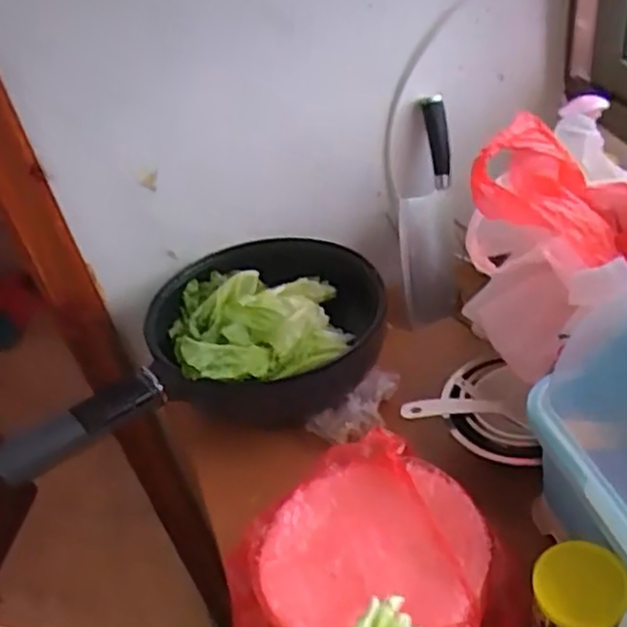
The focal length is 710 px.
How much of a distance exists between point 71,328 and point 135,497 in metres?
0.99

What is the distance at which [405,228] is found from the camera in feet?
3.22

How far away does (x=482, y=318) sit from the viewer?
30.89 inches

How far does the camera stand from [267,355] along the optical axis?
0.79m

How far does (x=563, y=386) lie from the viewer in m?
0.62

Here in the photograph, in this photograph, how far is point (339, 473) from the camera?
66.7cm

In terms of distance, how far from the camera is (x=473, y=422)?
744 millimetres

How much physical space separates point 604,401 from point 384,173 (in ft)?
1.50

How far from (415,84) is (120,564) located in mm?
1388

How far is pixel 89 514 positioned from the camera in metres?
1.81

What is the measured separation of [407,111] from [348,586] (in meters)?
0.57

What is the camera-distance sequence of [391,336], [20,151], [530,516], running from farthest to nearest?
[391,336], [20,151], [530,516]

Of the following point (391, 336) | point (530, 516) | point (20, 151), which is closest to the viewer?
point (530, 516)

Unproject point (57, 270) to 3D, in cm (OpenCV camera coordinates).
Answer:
(-28.3, -4.4, 85.2)

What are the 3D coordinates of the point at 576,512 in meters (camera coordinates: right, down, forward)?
(0.256, 0.192, 0.645)

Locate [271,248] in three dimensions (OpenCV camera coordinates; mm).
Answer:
(-52, -81, 957)

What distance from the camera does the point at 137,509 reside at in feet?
5.87

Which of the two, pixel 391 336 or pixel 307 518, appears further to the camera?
pixel 391 336

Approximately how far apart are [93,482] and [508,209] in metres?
1.45

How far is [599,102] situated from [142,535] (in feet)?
4.89

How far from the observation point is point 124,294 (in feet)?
3.32

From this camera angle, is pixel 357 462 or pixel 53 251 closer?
pixel 357 462

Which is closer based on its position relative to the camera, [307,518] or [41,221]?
[307,518]
